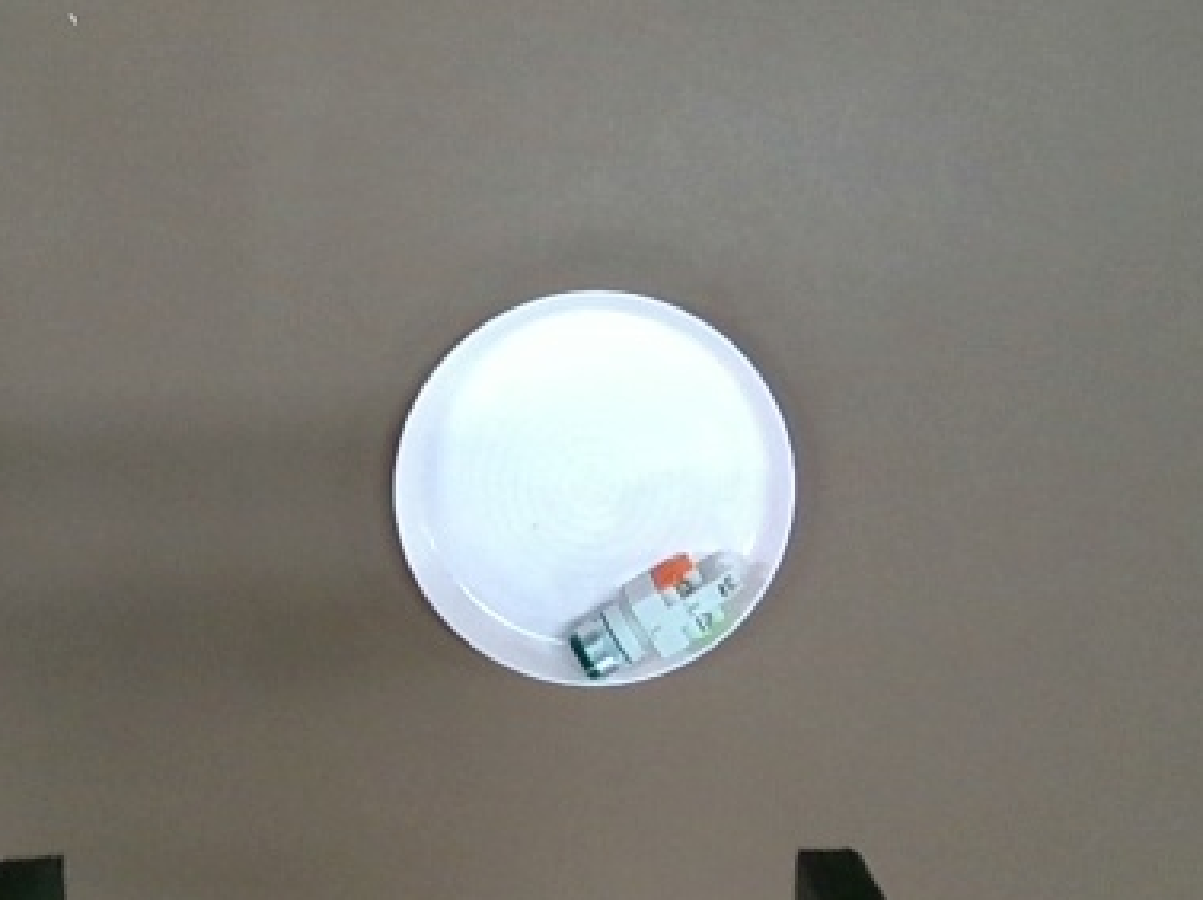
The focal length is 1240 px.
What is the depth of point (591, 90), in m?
0.564
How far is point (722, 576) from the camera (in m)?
0.574
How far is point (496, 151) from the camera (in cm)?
56.7
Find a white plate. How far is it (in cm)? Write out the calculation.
Position in the image: (595, 435)
Edges: (397, 488), (792, 488)
Size in the image = 792 - 397 = 395 px
Physical size: about 18.4 cm
Distance = focal length * physical size / size in the image = 1240 * 18.4 / 395 = 57.8 cm
